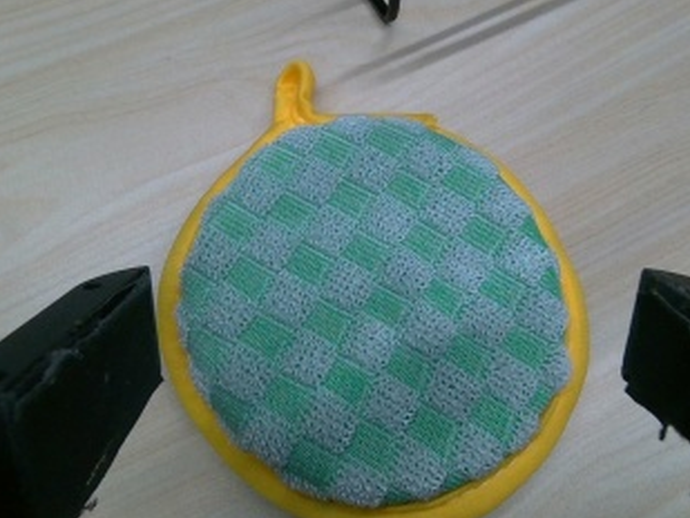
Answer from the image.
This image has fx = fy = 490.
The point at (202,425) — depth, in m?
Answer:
about 0.134 metres
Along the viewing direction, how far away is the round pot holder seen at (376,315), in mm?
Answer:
about 131 millimetres
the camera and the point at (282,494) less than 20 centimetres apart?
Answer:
yep
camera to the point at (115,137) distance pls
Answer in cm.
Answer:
about 17.1 centimetres
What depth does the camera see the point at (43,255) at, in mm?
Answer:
about 159 millimetres
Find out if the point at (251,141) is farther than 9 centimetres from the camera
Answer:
yep
